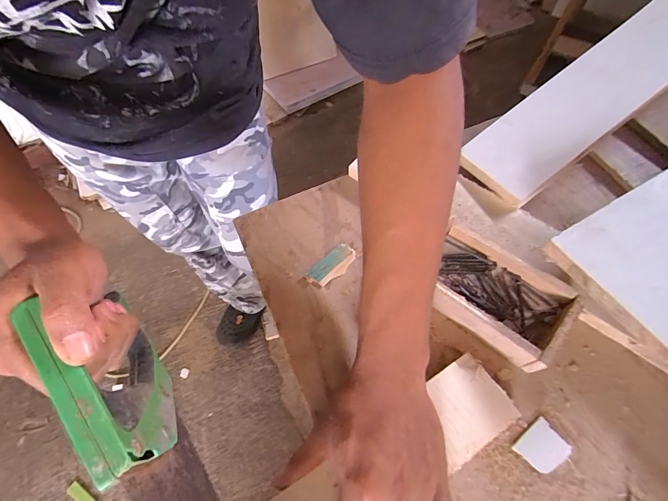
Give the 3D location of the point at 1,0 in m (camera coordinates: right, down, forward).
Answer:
(-0.211, -0.158, 0.230)

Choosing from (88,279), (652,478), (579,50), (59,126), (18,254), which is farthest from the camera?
(579,50)

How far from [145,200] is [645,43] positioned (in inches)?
32.79

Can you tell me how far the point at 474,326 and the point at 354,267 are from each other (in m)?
0.134

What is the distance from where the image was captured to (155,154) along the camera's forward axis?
50.5 cm

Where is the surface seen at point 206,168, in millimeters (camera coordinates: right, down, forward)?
(-195, -123, 542)

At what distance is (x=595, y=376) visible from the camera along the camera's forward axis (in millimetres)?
322

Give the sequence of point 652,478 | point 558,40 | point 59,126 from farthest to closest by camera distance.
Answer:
point 558,40 → point 59,126 → point 652,478

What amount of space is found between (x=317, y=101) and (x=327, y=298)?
1.262m

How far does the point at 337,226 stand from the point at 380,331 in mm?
169

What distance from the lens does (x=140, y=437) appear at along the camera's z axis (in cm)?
21.3

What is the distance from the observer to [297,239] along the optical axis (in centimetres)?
40.5

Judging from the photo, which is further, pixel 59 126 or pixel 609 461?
pixel 59 126

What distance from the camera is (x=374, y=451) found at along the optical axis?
24.1cm

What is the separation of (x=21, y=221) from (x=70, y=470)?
3.281 ft

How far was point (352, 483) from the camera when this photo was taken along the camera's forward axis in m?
0.237

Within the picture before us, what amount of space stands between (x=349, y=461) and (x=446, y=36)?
0.302 m

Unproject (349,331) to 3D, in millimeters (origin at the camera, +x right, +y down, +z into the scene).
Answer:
(15, 82, 354)

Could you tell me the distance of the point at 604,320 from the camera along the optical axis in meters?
0.326

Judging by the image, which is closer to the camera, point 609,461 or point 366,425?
point 366,425

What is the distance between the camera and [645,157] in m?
0.427

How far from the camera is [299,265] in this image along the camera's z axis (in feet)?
1.274

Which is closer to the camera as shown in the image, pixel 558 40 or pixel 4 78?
pixel 4 78
